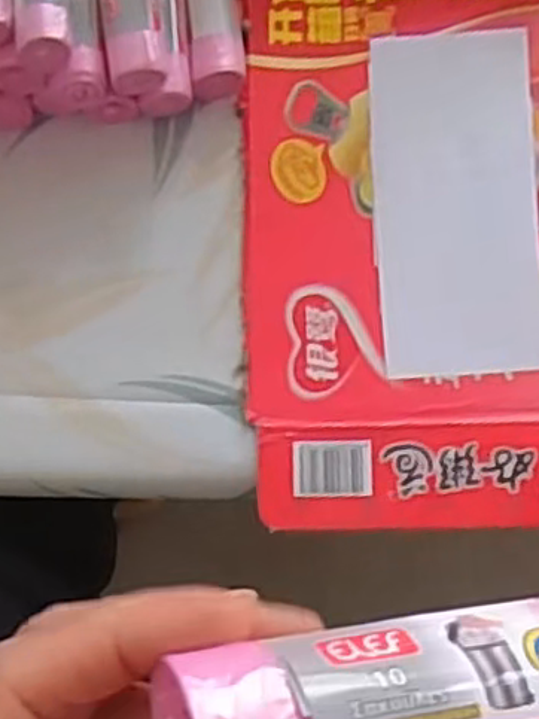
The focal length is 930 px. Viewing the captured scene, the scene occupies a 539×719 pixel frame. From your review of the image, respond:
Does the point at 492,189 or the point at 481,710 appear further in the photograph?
the point at 492,189

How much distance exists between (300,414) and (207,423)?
0.05 meters

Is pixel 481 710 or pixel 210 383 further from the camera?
pixel 210 383

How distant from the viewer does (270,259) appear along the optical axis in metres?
0.49

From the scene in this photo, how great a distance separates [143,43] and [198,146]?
0.203ft

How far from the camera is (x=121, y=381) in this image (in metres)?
0.48

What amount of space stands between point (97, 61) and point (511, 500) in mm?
293

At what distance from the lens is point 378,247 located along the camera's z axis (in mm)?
494

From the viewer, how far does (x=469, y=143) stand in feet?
1.66

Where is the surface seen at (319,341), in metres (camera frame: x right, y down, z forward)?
(0.024, -0.008, 0.481)

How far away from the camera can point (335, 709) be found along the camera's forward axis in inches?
5.55

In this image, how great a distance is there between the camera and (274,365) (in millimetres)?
478

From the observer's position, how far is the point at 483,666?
0.16 m

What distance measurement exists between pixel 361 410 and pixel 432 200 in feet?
0.37

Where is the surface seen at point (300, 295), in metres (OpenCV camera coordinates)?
(0.015, -0.031, 0.487)

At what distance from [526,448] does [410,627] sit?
0.32 meters

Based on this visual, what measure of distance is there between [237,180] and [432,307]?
0.12 m

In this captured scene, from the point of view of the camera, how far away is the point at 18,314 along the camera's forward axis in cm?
48.8

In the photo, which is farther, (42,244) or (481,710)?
(42,244)

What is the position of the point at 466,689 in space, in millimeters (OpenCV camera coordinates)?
(33, 55, 151)

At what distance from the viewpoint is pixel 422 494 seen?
46.4 cm
